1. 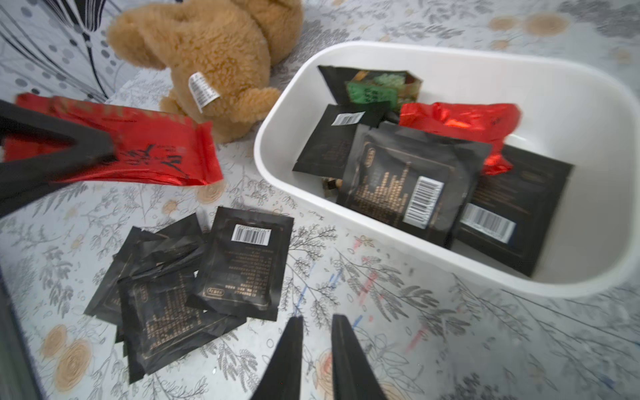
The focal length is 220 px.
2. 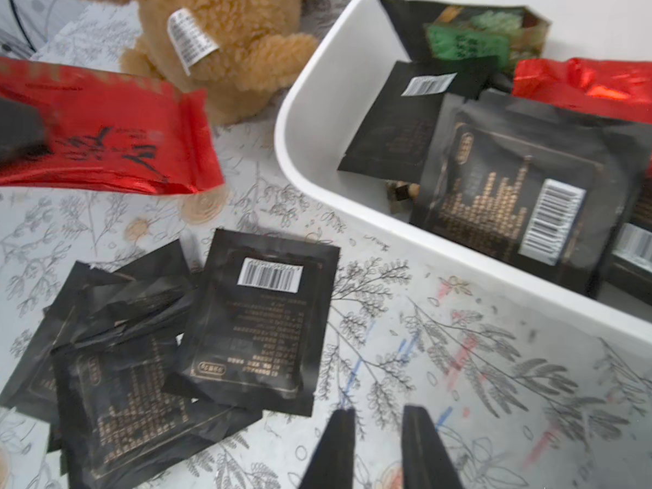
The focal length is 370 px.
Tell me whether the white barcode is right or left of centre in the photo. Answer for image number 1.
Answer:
right
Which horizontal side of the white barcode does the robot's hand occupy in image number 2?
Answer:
left
